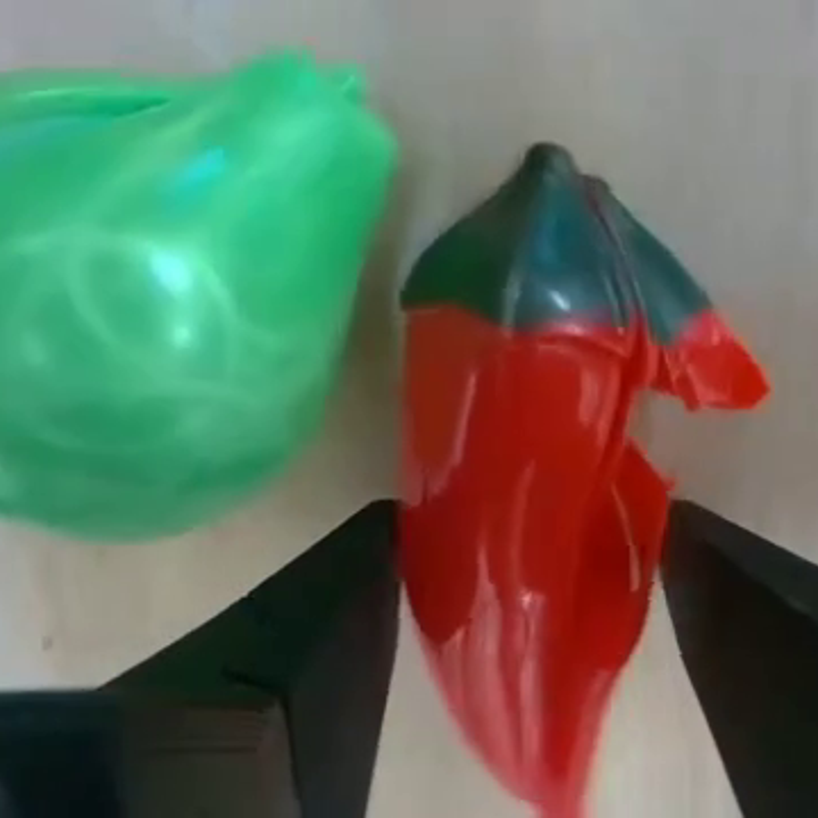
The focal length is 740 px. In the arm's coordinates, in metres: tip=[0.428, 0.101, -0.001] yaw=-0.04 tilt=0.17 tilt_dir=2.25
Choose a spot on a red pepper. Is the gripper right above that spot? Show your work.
Red pepper: at (541, 523)
Where the gripper would land: (549, 536)
Gap right in the image ≈ 0.000 m
Gap up in the image ≈ 0.009 m
Image right, in the arm's axes = (cos(yaw), sin(yaw)) = (cos(-0.04), sin(-0.04)) = (0.999, -0.040)
Image up, in the arm's axes = (-sin(yaw), cos(yaw)) = (0.040, 0.999)
Move = gap right × image right + gap up × image up = 0.000 × (0.999, -0.040) + 0.009 × (0.040, 0.999) = (0.000, 0.009) m
Target = tip + move = (0.428, 0.101) + (0.000, 0.009) = (0.428, 0.110) m
Length of the move = √(0.000² + 0.009²) = 0.009 m
Lined up (within 0.02 m)? 0.009 < 0.02, so yes
